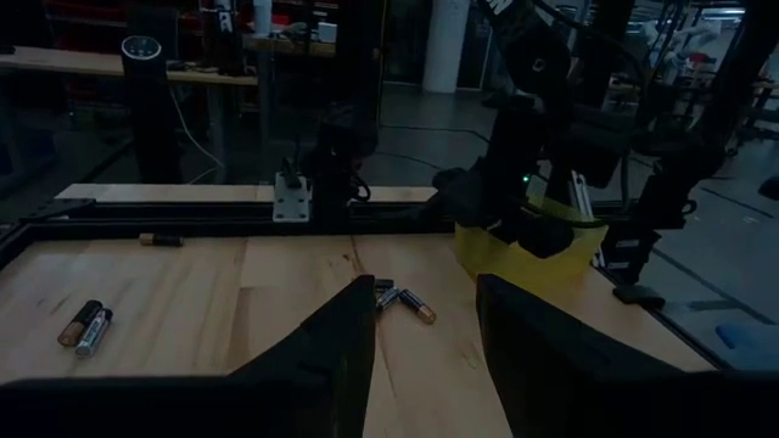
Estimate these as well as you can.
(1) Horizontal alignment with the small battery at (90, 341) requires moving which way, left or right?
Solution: left
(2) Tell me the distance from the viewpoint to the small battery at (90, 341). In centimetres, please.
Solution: 33.3 centimeters
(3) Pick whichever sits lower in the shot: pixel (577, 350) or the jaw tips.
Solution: pixel (577, 350)
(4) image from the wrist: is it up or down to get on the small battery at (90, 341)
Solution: down
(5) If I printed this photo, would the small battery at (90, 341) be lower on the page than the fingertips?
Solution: yes
